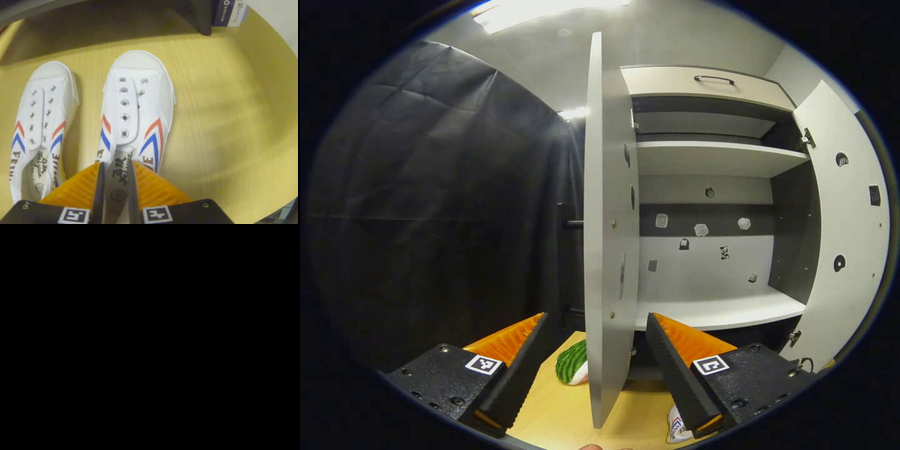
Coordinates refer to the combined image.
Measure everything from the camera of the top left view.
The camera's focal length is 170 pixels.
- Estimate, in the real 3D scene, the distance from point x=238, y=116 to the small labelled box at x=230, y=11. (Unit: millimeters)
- It's about 226 millimeters.
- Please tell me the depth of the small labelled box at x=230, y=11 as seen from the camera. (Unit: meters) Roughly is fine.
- Estimated at 0.24 meters.
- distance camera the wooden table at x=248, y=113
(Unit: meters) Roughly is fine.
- Maybe 0.22 meters.
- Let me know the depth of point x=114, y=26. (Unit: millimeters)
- I'd say 278 millimeters.
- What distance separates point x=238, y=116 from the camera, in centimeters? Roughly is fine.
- Approximately 22 centimeters.
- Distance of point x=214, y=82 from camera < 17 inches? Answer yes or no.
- yes
